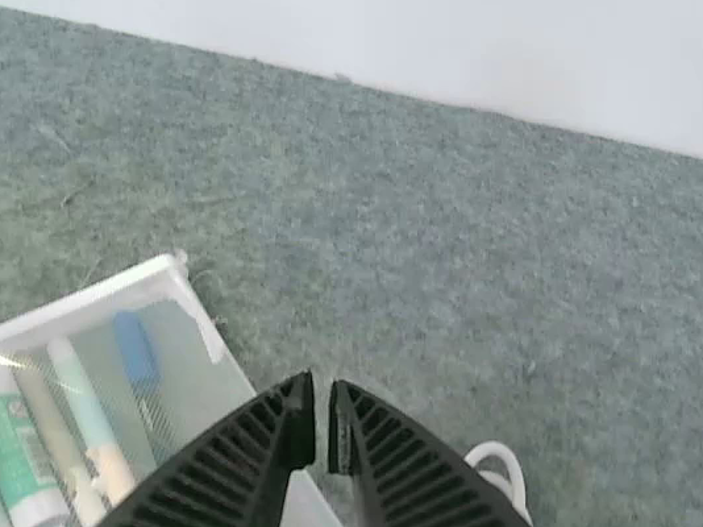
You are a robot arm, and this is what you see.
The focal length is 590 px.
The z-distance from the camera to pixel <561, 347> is 331 mm.
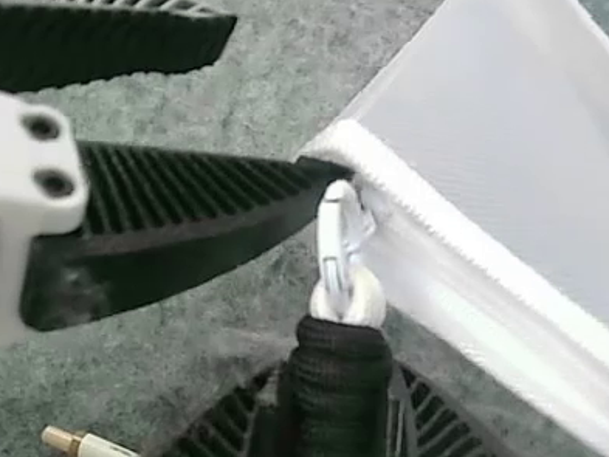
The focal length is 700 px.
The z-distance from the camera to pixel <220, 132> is 313 mm.
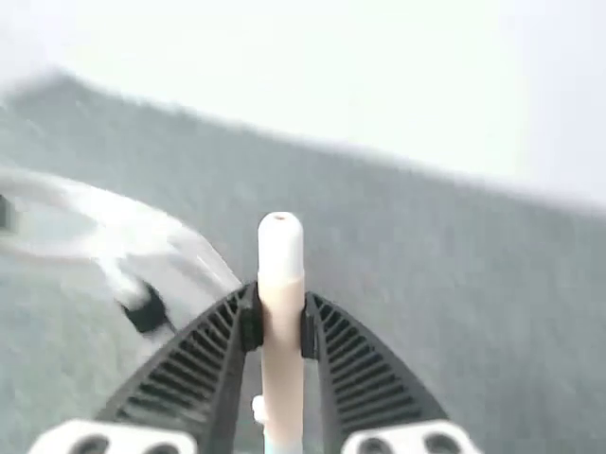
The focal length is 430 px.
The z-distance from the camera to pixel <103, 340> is 410 mm.
